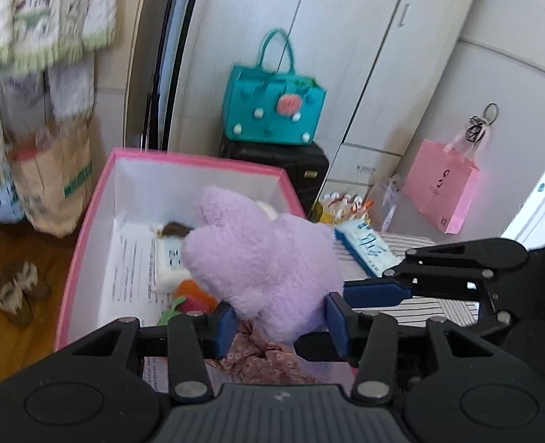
Depth reading at point column 195, row 372? (in centimetres) Just the number. 6.6
Depth reading at point column 279, row 10? (in centimetres) Just the number. 84.0
Depth reading at point column 426, row 81? (in centimetres) Just the number. 110.2
Depth reading at point column 155, row 66? (in centimetres) Just the number. 108.0
Depth reading at point column 277, row 268? (in centimetres) Just the number. 14.6
Depth reading at point column 459, row 334? (in centimetres) Just the number. 8.1
Report the depth value at point column 142, row 47. (in centimetres) Just the number. 96.4
Please give distance of point column 426, row 81 from point column 195, row 372. (in centimetres) Just the number. 138.2
